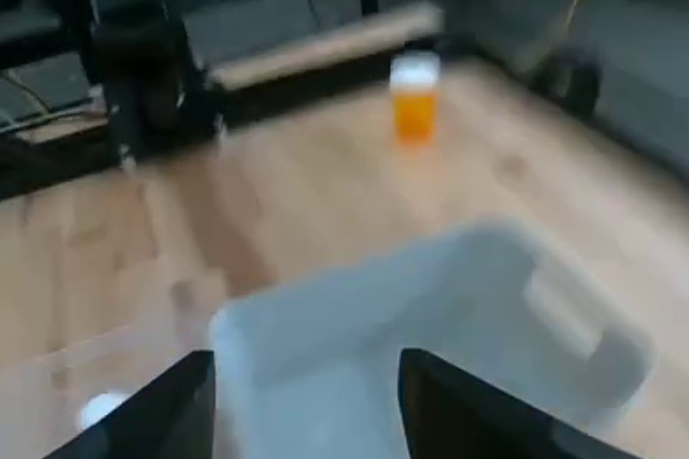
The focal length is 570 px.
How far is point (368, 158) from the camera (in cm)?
56.8
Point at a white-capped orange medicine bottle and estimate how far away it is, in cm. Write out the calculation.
Pixel: (416, 67)
Edges: (393, 96), (437, 99)
Size in pixels = √((437 - 393)² + (99 - 96)²) = 44 px
Actual size ≈ 4.3 cm
Depth = focal length · actual size / size in pixels = 570 · 4.3 / 44 = 55.7 cm
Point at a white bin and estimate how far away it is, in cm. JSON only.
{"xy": [470, 297], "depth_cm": 37.8}
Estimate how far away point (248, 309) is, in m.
0.338
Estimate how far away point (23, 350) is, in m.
0.449
